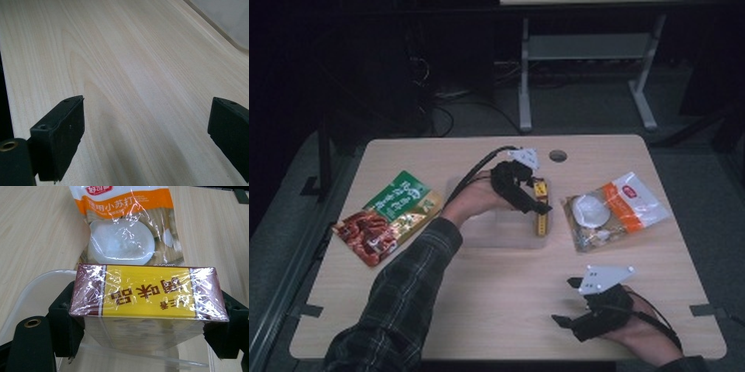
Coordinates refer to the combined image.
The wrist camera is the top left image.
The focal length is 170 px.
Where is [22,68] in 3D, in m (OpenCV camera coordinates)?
(-0.102, -0.024, 0.171)

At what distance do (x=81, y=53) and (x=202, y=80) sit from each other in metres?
0.123

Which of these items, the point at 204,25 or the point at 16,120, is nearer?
the point at 16,120

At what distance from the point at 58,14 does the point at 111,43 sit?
0.088m

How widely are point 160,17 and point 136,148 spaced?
0.522 ft

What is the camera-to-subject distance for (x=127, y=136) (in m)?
0.132

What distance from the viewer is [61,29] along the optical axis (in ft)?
0.654

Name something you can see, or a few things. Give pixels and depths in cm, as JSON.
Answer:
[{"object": "tray", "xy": [245, 23], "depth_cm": 15.0}]

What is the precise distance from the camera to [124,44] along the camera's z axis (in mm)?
183

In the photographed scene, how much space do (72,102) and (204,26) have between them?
17.9cm

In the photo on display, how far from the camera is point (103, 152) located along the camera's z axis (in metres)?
0.127

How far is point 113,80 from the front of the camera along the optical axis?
15.9 centimetres

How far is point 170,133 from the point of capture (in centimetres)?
13.1

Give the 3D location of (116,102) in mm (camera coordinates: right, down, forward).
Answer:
(-7, 8, 147)

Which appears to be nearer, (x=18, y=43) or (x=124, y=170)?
(x=124, y=170)

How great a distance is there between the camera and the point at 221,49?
0.574ft

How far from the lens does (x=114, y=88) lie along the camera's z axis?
0.155 meters

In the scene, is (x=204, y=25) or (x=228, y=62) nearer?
(x=228, y=62)
